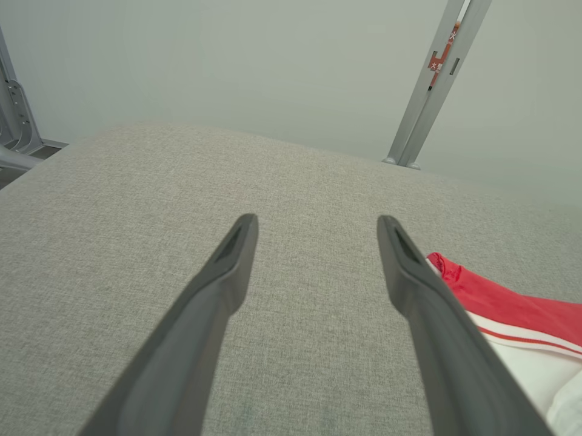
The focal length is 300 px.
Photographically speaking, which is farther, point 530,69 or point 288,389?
point 530,69

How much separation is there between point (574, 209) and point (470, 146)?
302 mm

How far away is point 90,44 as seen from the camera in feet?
2.197

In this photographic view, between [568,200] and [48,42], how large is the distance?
138.2 centimetres

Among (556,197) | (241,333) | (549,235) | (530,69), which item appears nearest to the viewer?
(241,333)

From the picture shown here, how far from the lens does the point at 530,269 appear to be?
0.298 metres

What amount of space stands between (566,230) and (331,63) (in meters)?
0.527

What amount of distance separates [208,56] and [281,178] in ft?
1.547

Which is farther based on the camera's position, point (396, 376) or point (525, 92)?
point (525, 92)

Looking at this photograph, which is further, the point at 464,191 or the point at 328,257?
the point at 464,191

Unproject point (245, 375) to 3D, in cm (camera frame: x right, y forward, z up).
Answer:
(-2.9, 19.2, -10.1)

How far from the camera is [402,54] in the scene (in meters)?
0.601

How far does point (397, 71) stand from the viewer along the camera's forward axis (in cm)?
62.5

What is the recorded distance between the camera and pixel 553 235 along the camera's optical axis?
0.361 meters

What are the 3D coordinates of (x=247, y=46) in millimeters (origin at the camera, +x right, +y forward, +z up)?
(-95, 634, 374)

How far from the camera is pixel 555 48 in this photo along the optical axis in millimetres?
549

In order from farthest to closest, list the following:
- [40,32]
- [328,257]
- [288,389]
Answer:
[40,32], [328,257], [288,389]

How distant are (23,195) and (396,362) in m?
0.369

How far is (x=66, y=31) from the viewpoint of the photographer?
0.657 meters

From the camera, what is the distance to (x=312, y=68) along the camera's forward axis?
0.643 metres

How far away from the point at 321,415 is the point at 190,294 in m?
0.155

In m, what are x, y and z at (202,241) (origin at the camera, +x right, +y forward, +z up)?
(-0.078, 0.264, -0.020)

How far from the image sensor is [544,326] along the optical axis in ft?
0.727
